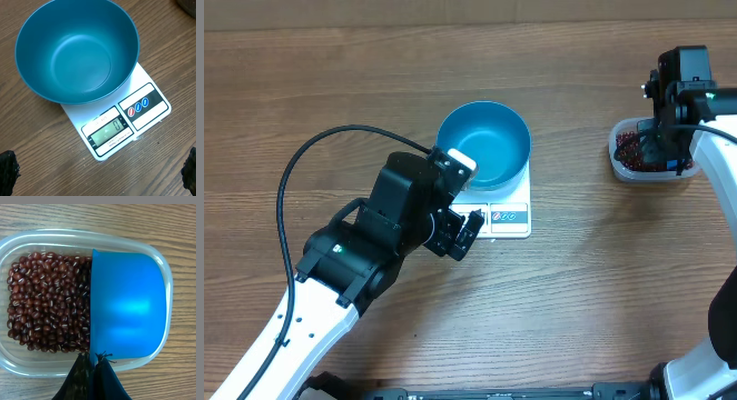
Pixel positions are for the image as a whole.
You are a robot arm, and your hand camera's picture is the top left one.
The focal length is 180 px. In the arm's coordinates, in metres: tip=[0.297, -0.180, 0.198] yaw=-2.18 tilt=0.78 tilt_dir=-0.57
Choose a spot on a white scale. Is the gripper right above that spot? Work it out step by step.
White scale: pixel (126, 122)
Going straight down, the gripper lands at: (107, 158)
Gap right in the picture ≈ 0.031 m
Gap up in the picture ≈ 0.056 m
Picture right, in the arm's axes = (cos(yaw), sin(yaw)) = (cos(-2.18), sin(-2.18)) = (-0.572, -0.820)
Picture up, in the arm's axes = (-sin(yaw), cos(yaw)) = (0.820, -0.572)
Move = gap right × picture right + gap up × picture up = 0.031 × (-0.572, -0.820) + 0.056 × (0.820, -0.572) = (0.028, -0.057) m
Goal = tip + move = (0.297, -0.180) + (0.028, -0.057) = (0.325, -0.237) m
Distance to move = √(0.028² + (-0.057)²) = 0.064 m
Lined up (within 0.02 m)? 0.064 ≥ 0.02, so no
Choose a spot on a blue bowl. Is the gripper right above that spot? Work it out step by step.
Blue bowl: pixel (77, 52)
Going straight down, the gripper lands at: (107, 158)
Gap right in the picture ≈ -0.052 m
Gap up in the picture ≈ 0.174 m
Picture right, in the arm's axes = (cos(yaw), sin(yaw)) = (cos(-2.18), sin(-2.18)) = (-0.572, -0.820)
Picture up, in the arm's axes = (-sin(yaw), cos(yaw)) = (0.820, -0.572)
Move = gap right × picture right + gap up × picture up = -0.052 × (-0.572, -0.820) + 0.174 × (0.820, -0.572) = (0.172, -0.057) m
Goal = tip + move = (0.297, -0.180) + (0.172, -0.057) = (0.469, -0.237) m
Distance to move = √(0.172² + (-0.057)²) = 0.181 m
Lined up (within 0.02 m)? 0.181 ≥ 0.02, so no
